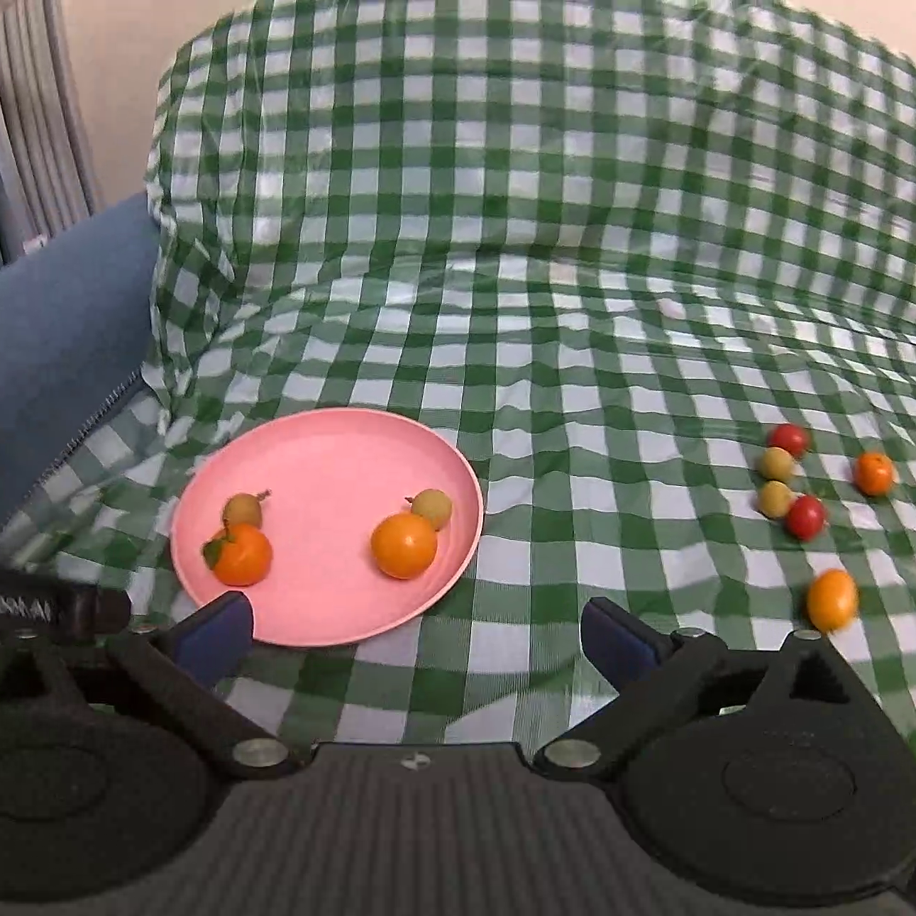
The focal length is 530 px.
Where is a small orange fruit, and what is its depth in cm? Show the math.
Position in the image: (240, 555)
Edges: (221, 530), (259, 581)
Size in pixels = √((259 − 221)² + (581 − 530)²) = 64 px
True size ≈ 3.8 cm
Distance = focal length × true size / size in pixels = 530 × 3.8 / 64 = 31.5 cm
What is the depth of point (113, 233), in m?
0.440
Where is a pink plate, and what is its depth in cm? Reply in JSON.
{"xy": [335, 472], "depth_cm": 38.0}
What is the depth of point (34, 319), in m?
0.340
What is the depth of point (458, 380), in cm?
46.4
